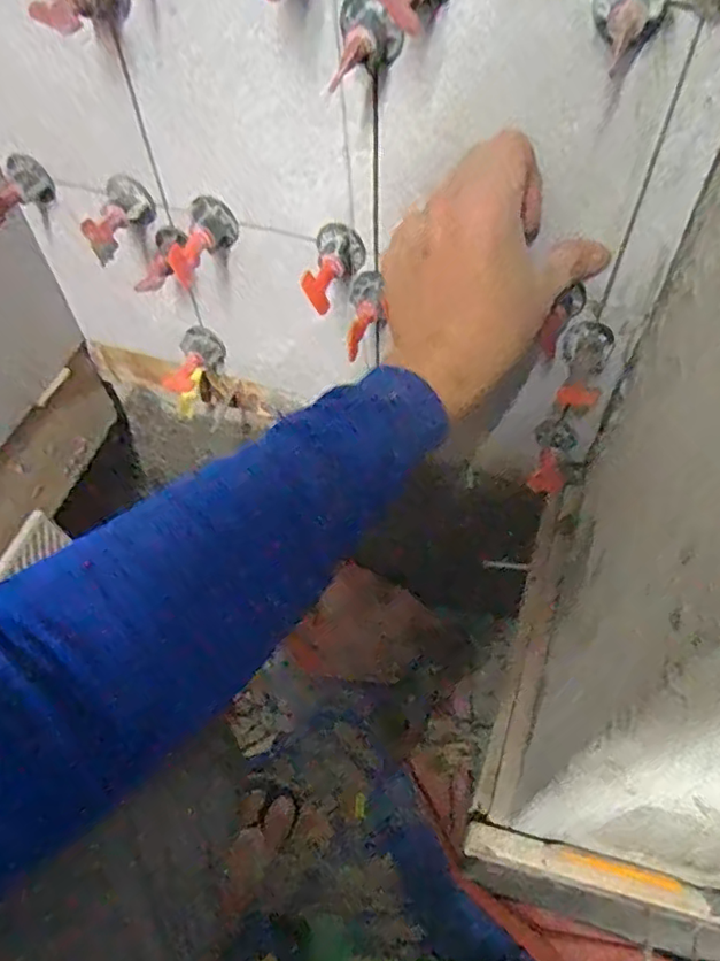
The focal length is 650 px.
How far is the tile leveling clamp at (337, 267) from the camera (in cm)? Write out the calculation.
Edge pixels: (355, 230), (304, 296)
Physical size ≈ 5.4 cm
Size in pixels = √((355 − 304)² + (296 − 230)²) = 83 px
Distance = focal length × physical size ÷ size in pixels = 650 × 5.4 ÷ 83 = 42.3 cm
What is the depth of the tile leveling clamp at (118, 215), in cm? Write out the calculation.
Edge pixels: (143, 186), (97, 258)
Physical size ≈ 5.8 cm
Size in pixels = √((143 − 97)² + (258 − 186)²) = 85 px
Distance = focal length × physical size ÷ size in pixels = 650 × 5.8 ÷ 85 = 44.4 cm
